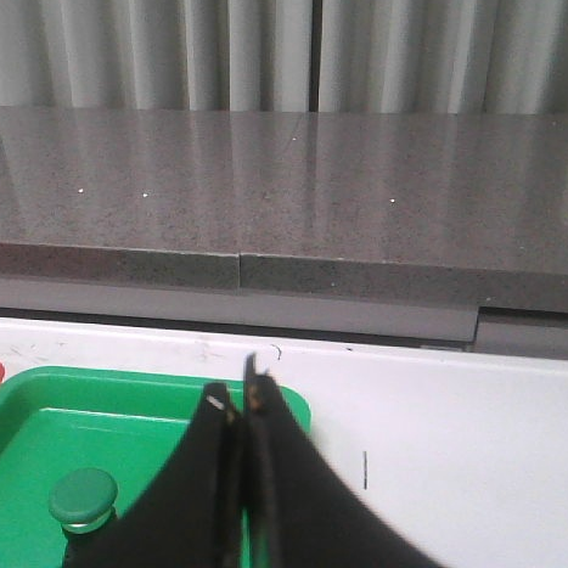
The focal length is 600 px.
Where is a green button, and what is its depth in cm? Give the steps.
Position in the image: (83, 495)
Endpoints: (55, 484), (109, 511)
Span in the image = √((109 − 55)² + (511 − 484)²) = 60 px
Actual span ≈ 3.6 cm
Distance from the camera = focal length × actual span ÷ span in the image = 600 × 3.6 ÷ 60 = 36.0 cm
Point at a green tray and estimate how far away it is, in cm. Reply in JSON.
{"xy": [56, 421], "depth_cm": 50.4}
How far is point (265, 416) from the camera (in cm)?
9.5
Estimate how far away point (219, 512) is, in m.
0.072
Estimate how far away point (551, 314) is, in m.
0.554
